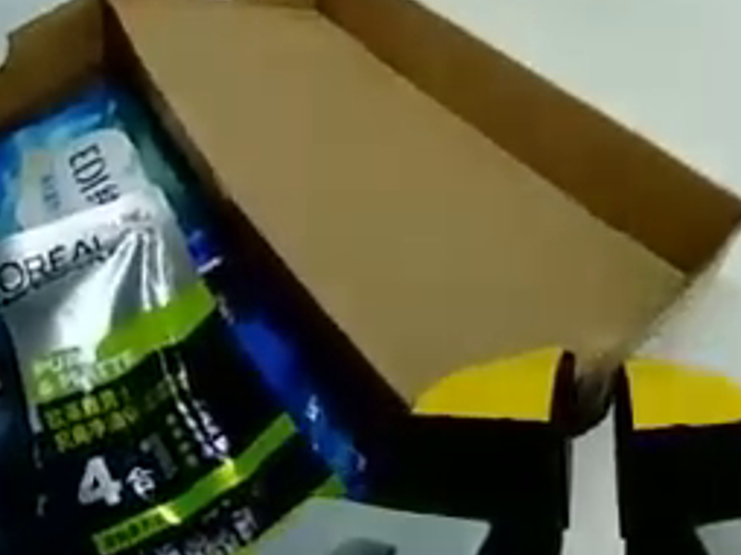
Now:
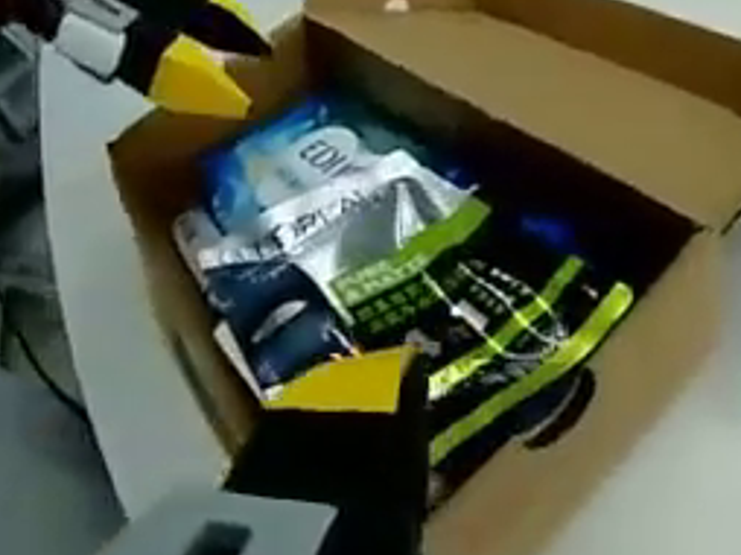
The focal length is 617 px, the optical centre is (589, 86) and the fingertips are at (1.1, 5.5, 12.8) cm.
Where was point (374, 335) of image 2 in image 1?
[59, 454]
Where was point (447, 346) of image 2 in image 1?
[127, 493]
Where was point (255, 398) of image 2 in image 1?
out of view
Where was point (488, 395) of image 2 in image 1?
out of view
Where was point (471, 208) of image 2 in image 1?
[194, 297]
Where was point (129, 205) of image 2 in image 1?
out of view
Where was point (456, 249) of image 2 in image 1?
[168, 353]
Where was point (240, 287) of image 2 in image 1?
out of view
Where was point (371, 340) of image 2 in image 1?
[55, 459]
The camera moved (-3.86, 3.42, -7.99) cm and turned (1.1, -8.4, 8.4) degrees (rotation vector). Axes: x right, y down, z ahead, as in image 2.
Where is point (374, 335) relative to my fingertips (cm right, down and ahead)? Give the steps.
In image 1: (59, 454)
Lens distortion: too large to triangulate
Depth: about 19.2 cm
Right of the camera: about -7.5 cm
Down from the camera: about 8.7 cm
Offset = (right, down, depth) - fingertips = (-7.5, 8.7, 19.2) - (1.1, 5.5, 12.8) = (-8.6, 3.2, 6.4) cm
Between the fingers? no
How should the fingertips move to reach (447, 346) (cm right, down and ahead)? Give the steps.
In image 1: (127, 493)
Lens distortion: too large to triangulate
Depth: about 19.0 cm
Right of the camera: about -4.8 cm
Down from the camera: about 8.7 cm
Offset = (right, down, depth) - fingertips = (-4.8, 8.7, 19.0) - (1.1, 5.5, 12.8) = (-5.9, 3.2, 6.2) cm
Between the fingers? no
